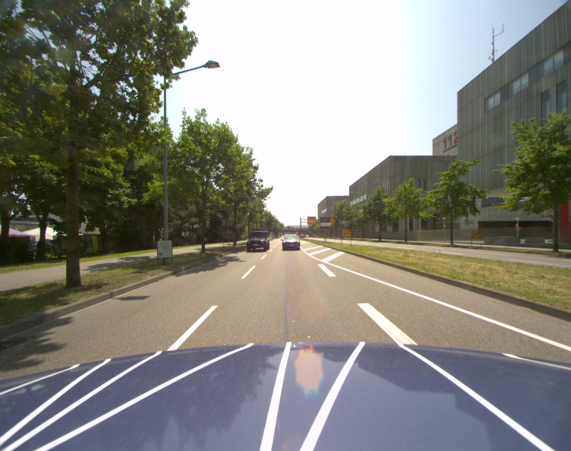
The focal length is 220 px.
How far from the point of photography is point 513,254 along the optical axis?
16.4 meters

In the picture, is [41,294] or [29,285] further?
[29,285]

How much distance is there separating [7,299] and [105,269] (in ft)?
15.3

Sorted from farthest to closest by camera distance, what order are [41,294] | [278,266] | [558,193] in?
[558,193]
[278,266]
[41,294]

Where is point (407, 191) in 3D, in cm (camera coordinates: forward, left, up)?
(3398, -1920, 522)

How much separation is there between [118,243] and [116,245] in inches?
19.0

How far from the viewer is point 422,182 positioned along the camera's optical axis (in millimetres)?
55178

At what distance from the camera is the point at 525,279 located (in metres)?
6.12

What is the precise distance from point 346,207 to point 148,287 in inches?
2823

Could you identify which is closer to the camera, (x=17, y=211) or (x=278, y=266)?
(x=278, y=266)

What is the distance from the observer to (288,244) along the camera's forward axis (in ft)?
66.0

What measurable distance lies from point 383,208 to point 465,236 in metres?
16.4

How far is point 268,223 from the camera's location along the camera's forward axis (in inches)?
2607

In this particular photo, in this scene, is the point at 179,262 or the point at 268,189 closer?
the point at 179,262

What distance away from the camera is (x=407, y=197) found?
3361 cm

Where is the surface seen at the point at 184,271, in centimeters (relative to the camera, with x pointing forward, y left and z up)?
(972, 451, -210)

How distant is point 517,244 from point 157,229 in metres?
43.2

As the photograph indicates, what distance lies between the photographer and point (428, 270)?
7.80 m

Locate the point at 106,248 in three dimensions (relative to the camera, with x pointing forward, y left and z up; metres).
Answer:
(22.60, 18.47, -2.45)

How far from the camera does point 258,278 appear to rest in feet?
27.2

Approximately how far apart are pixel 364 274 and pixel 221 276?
5.79 metres

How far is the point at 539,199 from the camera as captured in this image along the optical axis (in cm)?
1797

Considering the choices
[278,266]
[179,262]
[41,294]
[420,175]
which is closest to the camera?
[41,294]
